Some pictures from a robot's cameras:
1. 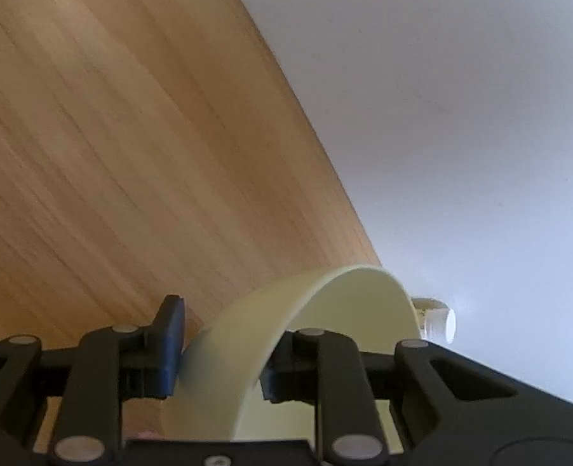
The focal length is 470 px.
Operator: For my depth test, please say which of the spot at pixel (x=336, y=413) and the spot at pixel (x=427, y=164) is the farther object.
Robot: Farther: the spot at pixel (x=427, y=164)
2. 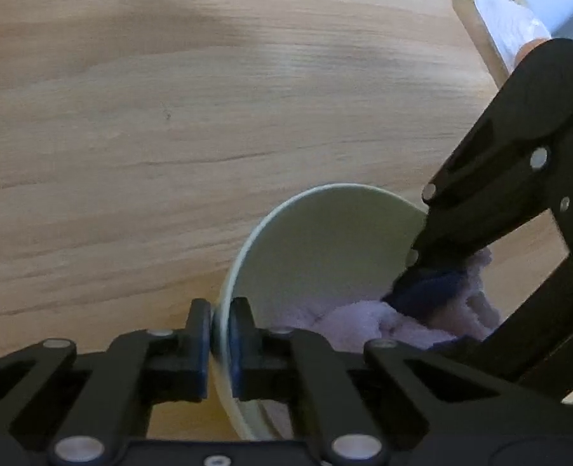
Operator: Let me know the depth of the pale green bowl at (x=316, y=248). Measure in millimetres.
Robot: It's 190 mm away.
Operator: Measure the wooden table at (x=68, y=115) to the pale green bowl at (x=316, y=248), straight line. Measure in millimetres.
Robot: About 161 mm.
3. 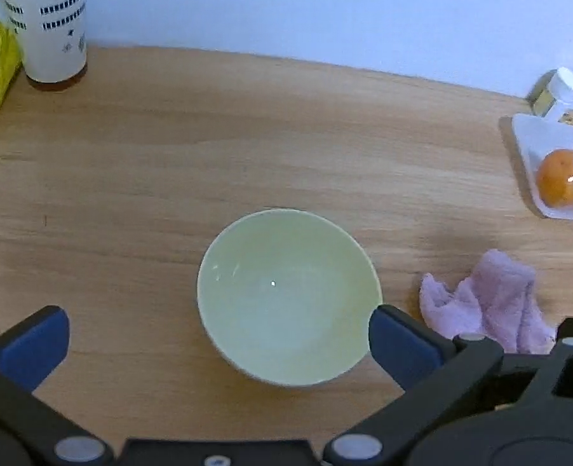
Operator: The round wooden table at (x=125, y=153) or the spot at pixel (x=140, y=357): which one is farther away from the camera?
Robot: The round wooden table at (x=125, y=153) is deeper.
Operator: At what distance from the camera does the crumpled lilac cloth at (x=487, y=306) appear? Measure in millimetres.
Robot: It's roughly 375 mm from the lens.
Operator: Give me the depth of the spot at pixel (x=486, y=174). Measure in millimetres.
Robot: 511 mm, roughly.
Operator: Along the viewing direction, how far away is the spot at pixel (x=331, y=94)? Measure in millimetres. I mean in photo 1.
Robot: Estimated at 443 mm.
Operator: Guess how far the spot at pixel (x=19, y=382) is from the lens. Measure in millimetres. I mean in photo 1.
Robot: Roughly 72 mm.
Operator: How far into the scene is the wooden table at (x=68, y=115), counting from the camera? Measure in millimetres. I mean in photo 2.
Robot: Depth: 240 mm.
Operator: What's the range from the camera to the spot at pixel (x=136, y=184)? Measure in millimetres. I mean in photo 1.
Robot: Estimated at 320 mm.
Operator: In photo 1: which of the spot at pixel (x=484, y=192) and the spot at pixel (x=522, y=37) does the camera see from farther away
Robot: The spot at pixel (x=484, y=192) is deeper.
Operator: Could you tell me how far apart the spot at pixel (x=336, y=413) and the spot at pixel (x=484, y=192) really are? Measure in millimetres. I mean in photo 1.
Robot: 437 mm or so.
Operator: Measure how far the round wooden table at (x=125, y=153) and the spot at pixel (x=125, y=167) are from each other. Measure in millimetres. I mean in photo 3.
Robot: That's roughly 18 mm.
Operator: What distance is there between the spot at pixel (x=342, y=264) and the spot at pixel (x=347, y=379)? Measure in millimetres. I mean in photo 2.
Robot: Looks like 115 mm.
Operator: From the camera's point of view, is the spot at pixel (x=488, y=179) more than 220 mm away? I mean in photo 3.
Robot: yes
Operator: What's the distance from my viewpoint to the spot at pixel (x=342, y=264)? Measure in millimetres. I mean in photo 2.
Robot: Close to 197 mm.
